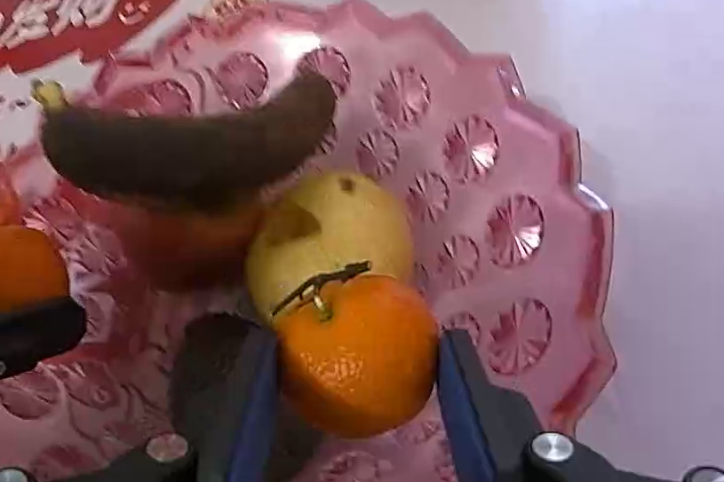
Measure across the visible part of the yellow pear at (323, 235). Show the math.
Real size ≈ 6.4 cm
Edges: (248, 254), (408, 215)
Size in the image = √((408 − 248)² + (254 − 215)²) = 165 px
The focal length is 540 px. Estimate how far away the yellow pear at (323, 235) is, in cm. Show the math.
Distance from the camera = focal length × real size / size in the image = 540 × 6.4 / 165 = 20.9 cm
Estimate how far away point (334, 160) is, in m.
0.263
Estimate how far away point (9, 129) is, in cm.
34.5
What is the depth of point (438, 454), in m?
0.171
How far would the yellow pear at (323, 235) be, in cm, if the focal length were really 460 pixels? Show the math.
Distance from the camera = focal length × real size / size in the image = 460 × 6.4 / 165 = 17.8 cm
